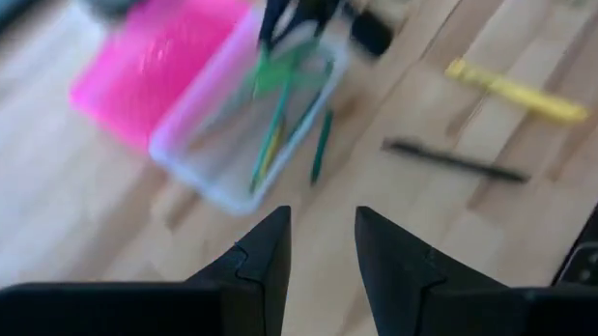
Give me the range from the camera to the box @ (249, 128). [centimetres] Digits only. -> 35.6
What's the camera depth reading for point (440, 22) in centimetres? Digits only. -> 37.4
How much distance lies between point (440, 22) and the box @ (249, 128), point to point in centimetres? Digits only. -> 26.1
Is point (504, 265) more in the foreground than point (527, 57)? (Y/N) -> Y
